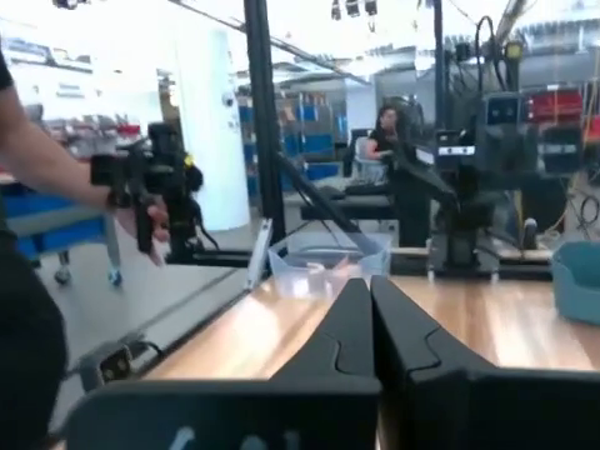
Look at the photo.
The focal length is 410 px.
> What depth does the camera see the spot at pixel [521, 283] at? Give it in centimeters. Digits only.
65.8
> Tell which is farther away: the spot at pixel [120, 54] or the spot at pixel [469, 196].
spot at pixel [120, 54]
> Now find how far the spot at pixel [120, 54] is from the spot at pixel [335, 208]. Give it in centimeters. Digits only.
473.8
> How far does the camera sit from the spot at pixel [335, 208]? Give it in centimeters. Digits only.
77.8
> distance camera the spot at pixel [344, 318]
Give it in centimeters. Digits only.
7.9
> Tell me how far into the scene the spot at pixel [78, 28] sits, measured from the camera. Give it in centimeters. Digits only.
442.5
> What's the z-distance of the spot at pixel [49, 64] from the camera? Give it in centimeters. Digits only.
436.3
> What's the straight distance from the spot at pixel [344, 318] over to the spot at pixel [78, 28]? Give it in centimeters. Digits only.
537.2
